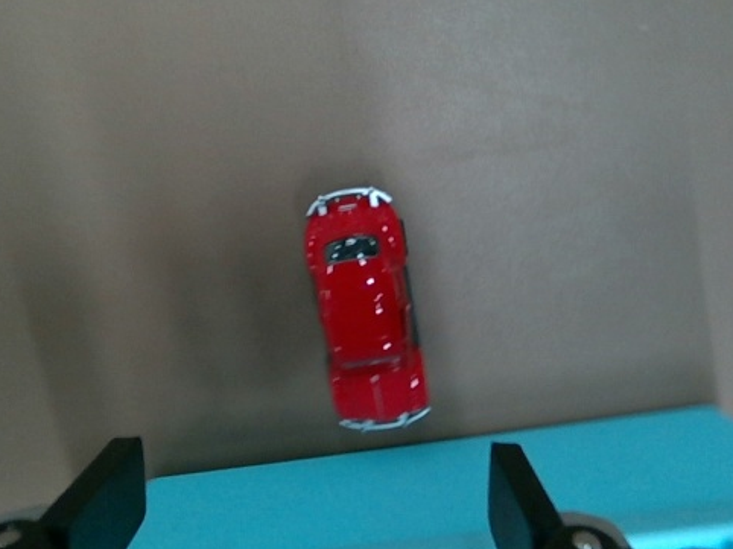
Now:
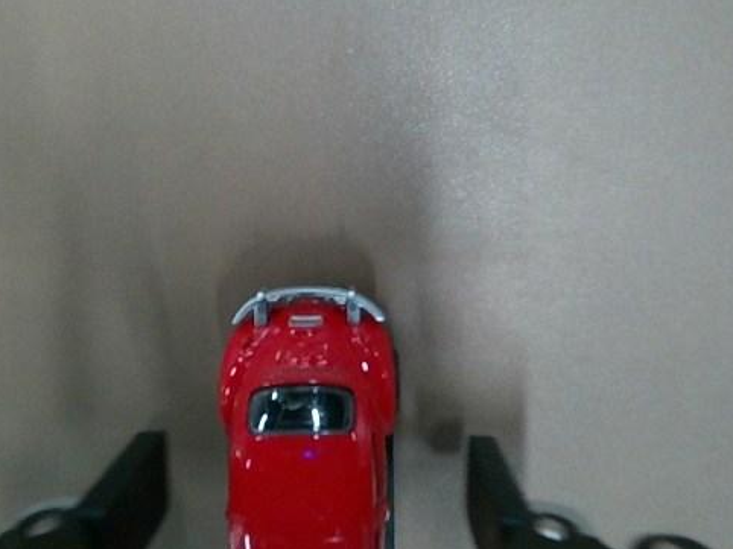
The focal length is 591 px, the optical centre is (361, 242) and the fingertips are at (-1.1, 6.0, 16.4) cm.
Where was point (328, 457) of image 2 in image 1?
[368, 270]
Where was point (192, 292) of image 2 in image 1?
[279, 198]
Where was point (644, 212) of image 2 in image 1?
[538, 117]
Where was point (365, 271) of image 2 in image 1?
[377, 176]
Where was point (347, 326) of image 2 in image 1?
[371, 207]
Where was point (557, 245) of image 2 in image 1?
[489, 146]
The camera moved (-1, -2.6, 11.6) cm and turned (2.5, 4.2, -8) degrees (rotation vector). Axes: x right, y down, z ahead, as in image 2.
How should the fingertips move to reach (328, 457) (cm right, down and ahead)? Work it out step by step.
Same point in image 1: (368, 270)
Lens distortion: small
Without the rotation = (368, 270) rotated by (-2.5, -4.2, 8) degrees = (319, 294)
Shift in y = 294 - 457 = -163 px
Pixels from centre = 294 - 242 = 52 px
Depth = (focal length * move down - pixels from centre * move ahead) / shift = (591 * (-2.6) - 52 * 11.6) / (-163) = (-1536.6 - 603.2) / (-163) = -2139.8 / (-163) = 13.1 cm
Right of the camera = (x - centre x) * depth / focal length = (328 - 361) * 13.1 / 591 = -0.7 cm
Down from the camera = (y - centre y) * depth / focal length = (457 - 242) * 13.1 / 591 = 4.8 cm
Offset = (right, down, depth) - fingertips = (-0.7, 4.8, 13.1) - (-1.1, 6.0, 16.4) = (0.4, -1.2, -3.3) cm
Is that point where the fingertips would close? maybe
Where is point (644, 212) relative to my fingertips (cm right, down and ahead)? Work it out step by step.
Same point in image 1: (538, 117)
Lens distortion: small
Without the rotation = (538, 117) rotated by (-2.5, -4.2, 8) degrees = (504, 168)
Shift in x = 504 - 644 = -140 px
Pixels from centre = 504 - 361 = 143 px
Depth = (focal length * move right - pixels from centre * move ahead) / shift = (591 * (-1) - 143 * 11.6) / (-140) = (-591 - 1658.8) / (-140) = -2249.8 / (-140) = 16.1 cm
Right of the camera = (x - centre x) * depth / focal length = (644 - 361) * 16.1 / 591 = 7.7 cm
Down from the camera = (y - centre y) * depth / focal length = (212 - 242) * 16.1 / 591 = -0.8 cm
Offset = (right, down, depth) - fingertips = (7.7, -0.8, 16.1) - (-1.1, 6.0, 16.4) = (8.8, -6.8, -0.3) cm
Is that point where the fingertips would close? no
